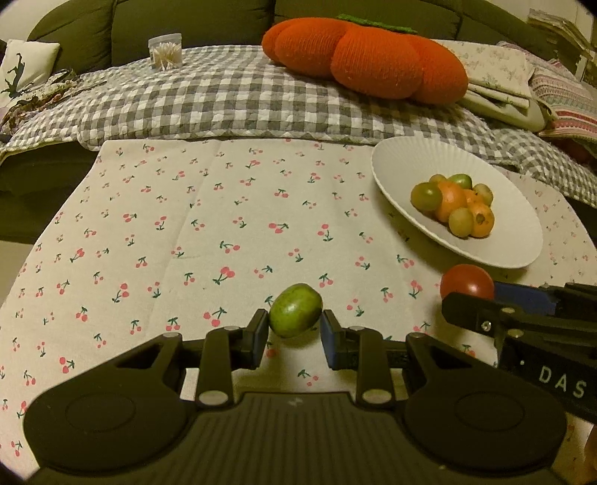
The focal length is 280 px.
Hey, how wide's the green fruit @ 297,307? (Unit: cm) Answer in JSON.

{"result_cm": 3.2}

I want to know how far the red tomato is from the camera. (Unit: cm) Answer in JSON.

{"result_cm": 14.5}

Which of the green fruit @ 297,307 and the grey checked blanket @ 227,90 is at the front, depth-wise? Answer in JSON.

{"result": "green fruit"}

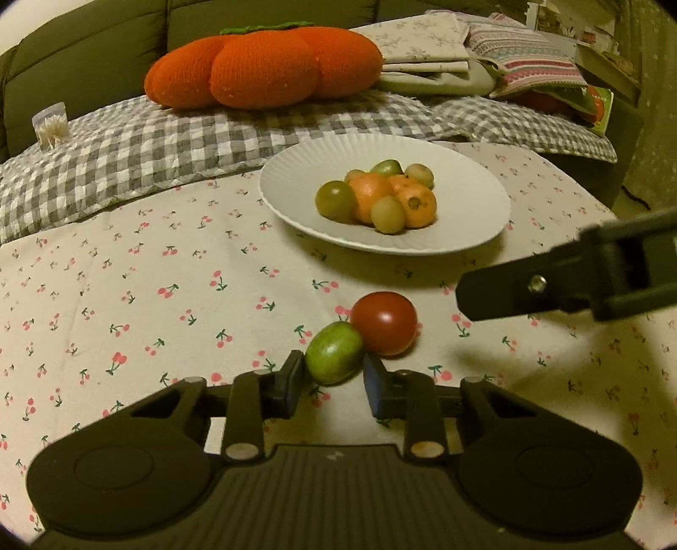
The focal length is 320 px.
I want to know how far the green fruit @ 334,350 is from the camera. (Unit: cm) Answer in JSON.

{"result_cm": 14.4}

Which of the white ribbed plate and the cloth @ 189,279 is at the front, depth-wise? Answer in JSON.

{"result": "cloth"}

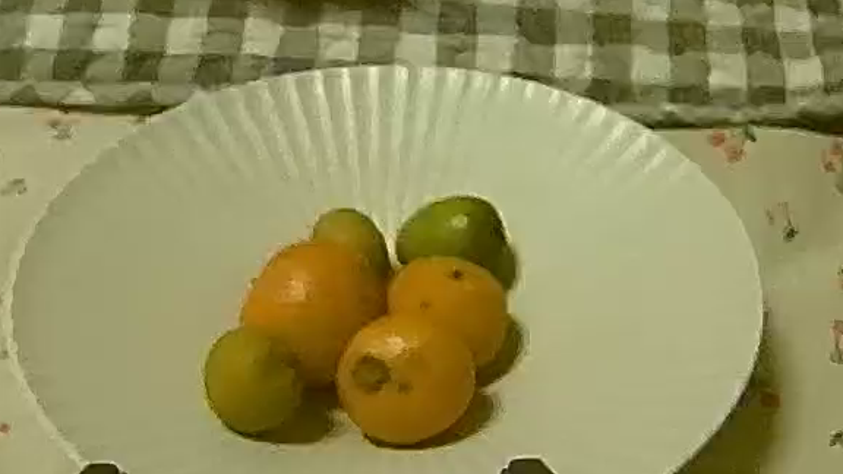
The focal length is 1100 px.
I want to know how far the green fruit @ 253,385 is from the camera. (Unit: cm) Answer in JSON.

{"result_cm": 27.3}

